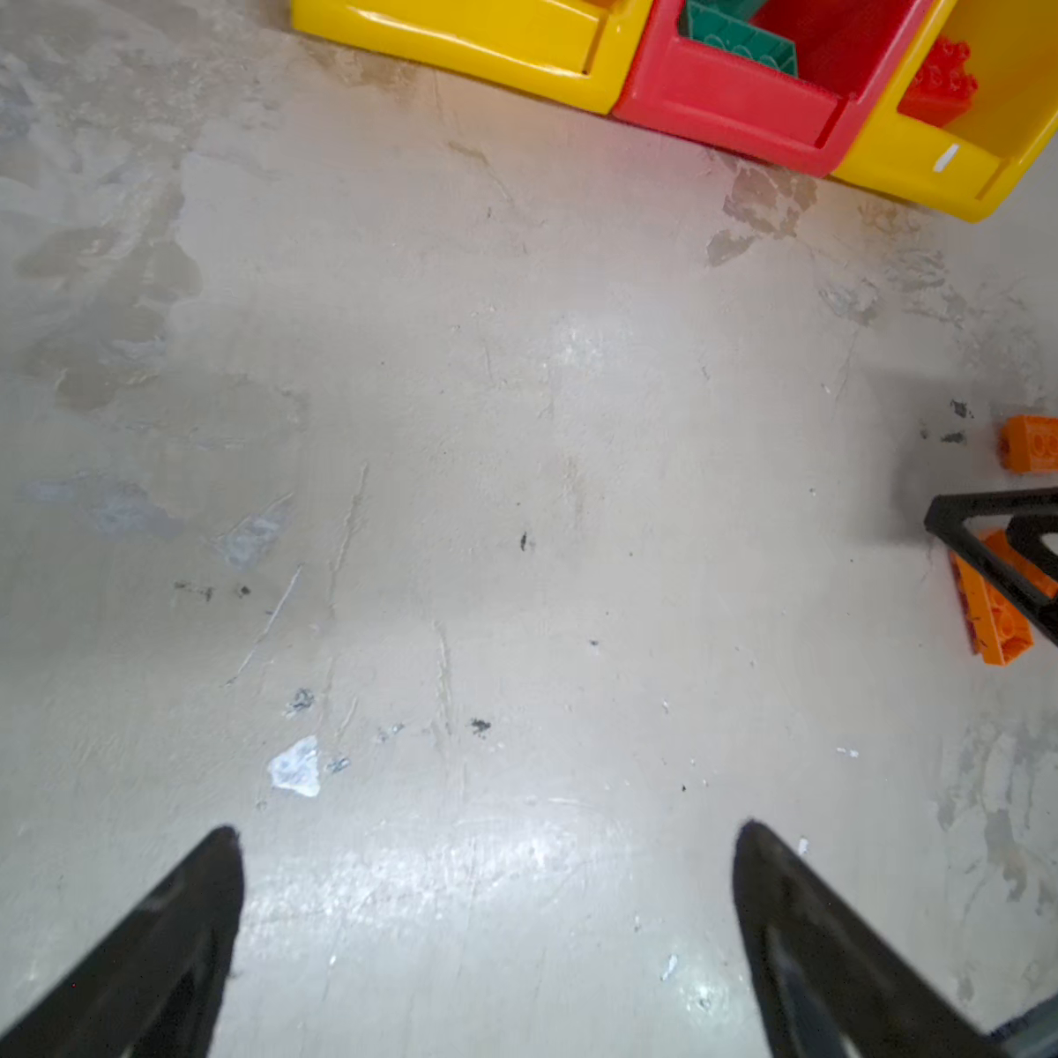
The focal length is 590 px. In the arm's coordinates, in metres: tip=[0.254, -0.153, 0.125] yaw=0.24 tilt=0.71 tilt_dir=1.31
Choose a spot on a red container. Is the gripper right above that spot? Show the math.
Red container: pixel (699, 93)
Going straight down, the gripper lands at: (349, 722)
Offset right in the picture ~ 0.124 m
Offset up in the picture ~ 0.225 m
Picture right, in the arm's axes = (cos(yaw), sin(yaw)) = (cos(0.24), sin(0.24)) = (0.971, 0.238)
Picture up, in the arm's axes = (-sin(yaw), cos(yaw)) = (-0.238, 0.971)
Move = offset right * picture right + offset up * picture up = 0.124 * (0.971, 0.238) + 0.225 * (-0.238, 0.971) = (0.067, 0.248) m
New position = tip + move = (0.254, -0.153) + (0.067, 0.248) = (0.321, 0.095) m
Length of the move = sqrt(0.067**2 + 0.248**2) = 0.257 m
Lined up (within 0.02 m)? 0.257 >= 0.02, so no
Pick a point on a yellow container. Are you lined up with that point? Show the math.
Yellow container: pixel (558, 49)
Going straight down, the gripper lands at: (349, 722)
Offset right in the picture ~ 0.060 m
Offset up in the picture ~ 0.221 m
Picture right, in the arm's axes = (cos(yaw), sin(yaw)) = (cos(0.24), sin(0.24)) = (0.971, 0.238)
Picture up, in the arm's axes = (-sin(yaw), cos(yaw)) = (-0.238, 0.971)
Move = offset right * picture right + offset up * picture up = 0.060 * (0.971, 0.238) + 0.221 * (-0.238, 0.971) = (0.006, 0.229) m
New position = tip + move = (0.254, -0.153) + (0.006, 0.229) = (0.260, 0.076) m
Length of the move = sqrt(0.006**2 + 0.229**2) = 0.229 m
Lined up (within 0.02 m)? 0.229 >= 0.02, so no
